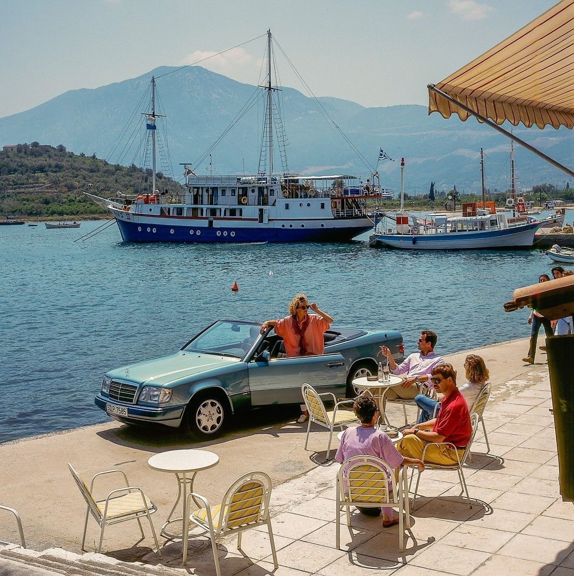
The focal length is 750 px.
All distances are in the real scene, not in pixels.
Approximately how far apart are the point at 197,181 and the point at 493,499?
2725 inches

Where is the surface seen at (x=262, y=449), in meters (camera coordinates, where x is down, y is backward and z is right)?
(1.79, -8.32, -0.27)

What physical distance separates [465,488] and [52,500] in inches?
149

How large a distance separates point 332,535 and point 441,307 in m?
26.3

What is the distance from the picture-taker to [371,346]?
10125mm

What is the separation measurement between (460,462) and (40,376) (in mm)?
13773

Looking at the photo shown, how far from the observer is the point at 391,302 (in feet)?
111

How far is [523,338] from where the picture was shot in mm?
15852

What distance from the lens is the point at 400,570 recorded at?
4883 millimetres

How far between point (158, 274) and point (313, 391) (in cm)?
4313

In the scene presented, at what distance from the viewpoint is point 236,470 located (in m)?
7.62

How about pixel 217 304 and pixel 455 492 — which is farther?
pixel 217 304

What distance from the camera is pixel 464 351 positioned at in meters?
14.7

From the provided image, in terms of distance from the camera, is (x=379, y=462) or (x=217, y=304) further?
(x=217, y=304)

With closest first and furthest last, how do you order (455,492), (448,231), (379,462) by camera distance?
1. (379,462)
2. (455,492)
3. (448,231)

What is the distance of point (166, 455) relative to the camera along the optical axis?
18.9 feet

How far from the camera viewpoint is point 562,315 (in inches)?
121

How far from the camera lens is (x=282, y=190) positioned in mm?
72375

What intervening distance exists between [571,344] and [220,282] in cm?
4105

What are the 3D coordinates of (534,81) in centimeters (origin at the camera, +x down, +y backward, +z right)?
(-130, -475, 156)

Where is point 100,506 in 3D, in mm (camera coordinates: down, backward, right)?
(1623, -5590, -1389)

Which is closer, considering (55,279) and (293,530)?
(293,530)

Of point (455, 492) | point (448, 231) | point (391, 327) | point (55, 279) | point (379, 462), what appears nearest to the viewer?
point (379, 462)
